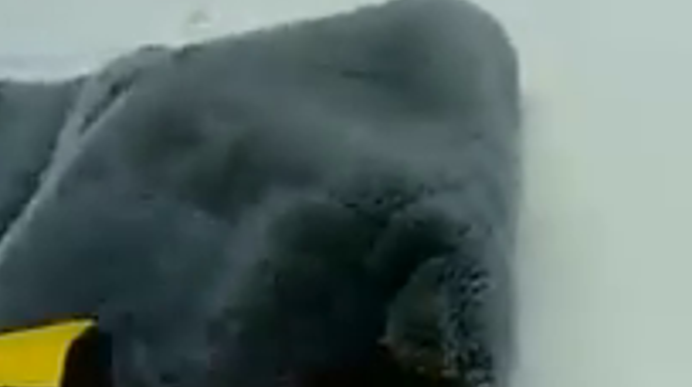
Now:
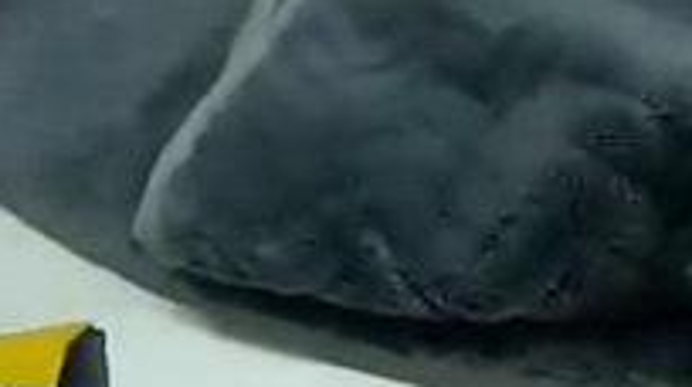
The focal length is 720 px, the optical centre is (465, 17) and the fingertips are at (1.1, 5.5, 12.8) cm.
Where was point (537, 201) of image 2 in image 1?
[255, 295]
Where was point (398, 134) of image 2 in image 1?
[150, 249]
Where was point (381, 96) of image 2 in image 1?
[139, 218]
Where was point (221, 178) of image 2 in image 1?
[15, 304]
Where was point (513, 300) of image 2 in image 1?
[248, 383]
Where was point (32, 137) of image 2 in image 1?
out of view
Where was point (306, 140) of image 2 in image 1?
[80, 263]
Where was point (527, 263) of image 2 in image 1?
[253, 349]
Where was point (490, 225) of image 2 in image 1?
[219, 319]
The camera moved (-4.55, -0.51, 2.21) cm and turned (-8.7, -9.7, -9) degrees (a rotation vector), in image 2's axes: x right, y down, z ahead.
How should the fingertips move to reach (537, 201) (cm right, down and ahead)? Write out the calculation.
In image 1: (255, 295)
Lens distortion: too large to triangulate
Depth ≈ 14.8 cm
Right of the camera = (x - centre x) * depth / focal length = (537 - 465) * 14.8 / 720 = 1.5 cm
Down from the camera = (y - centre y) * depth / focal length = (201 - 17) * 14.8 / 720 = 3.8 cm
Offset = (right, down, depth) - fingertips = (1.5, 3.8, 14.8) - (1.1, 5.5, 12.8) = (0.4, -1.7, 2.0) cm
Between the fingers? no
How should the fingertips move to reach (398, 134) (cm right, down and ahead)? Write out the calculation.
In image 1: (150, 249)
Lens distortion: too large to triangulate
Depth ≈ 17.7 cm
Right of the camera = (x - centre x) * depth / focal length = (398 - 465) * 17.7 / 720 = -1.6 cm
Down from the camera = (y - centre y) * depth / focal length = (134 - 17) * 17.7 / 720 = 2.9 cm
Offset = (right, down, depth) - fingertips = (-1.6, 2.9, 17.7) - (1.1, 5.5, 12.8) = (-2.7, -2.6, 4.9) cm
Between the fingers? no
